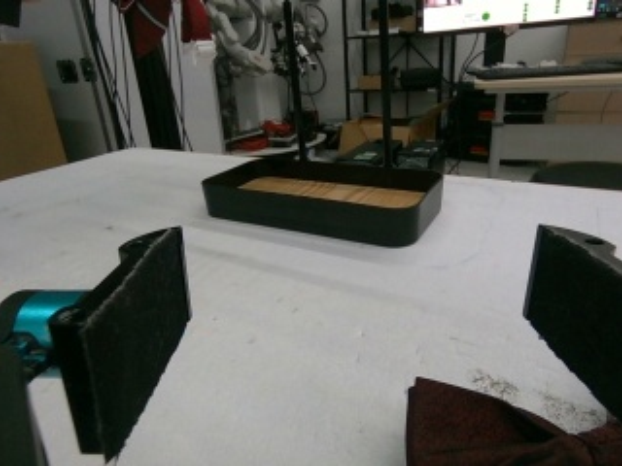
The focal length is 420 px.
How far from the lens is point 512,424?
5.40 inches

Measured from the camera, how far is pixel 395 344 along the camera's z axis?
20.4 cm

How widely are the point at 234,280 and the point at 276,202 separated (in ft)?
0.284

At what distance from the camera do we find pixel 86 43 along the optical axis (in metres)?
1.911

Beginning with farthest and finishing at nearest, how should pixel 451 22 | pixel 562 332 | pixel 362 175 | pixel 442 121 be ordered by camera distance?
pixel 442 121 → pixel 451 22 → pixel 362 175 → pixel 562 332

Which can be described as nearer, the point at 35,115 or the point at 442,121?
the point at 35,115

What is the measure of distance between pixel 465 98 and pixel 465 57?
471mm

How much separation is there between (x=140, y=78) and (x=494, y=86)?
1.138 m

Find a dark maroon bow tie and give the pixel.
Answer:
[494,432]

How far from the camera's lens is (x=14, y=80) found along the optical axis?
169.1cm

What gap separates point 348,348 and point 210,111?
255.7 centimetres

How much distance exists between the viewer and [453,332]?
20.8cm

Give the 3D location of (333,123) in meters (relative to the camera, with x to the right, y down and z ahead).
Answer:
(0.176, -0.859, 3.302)

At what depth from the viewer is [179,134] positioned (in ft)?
5.070

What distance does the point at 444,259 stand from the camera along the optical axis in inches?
10.92

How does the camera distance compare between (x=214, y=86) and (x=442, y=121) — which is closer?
(x=214, y=86)

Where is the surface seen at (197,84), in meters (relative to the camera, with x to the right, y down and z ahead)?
(-0.656, -0.859, 2.435)

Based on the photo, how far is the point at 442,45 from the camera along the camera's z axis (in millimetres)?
2834
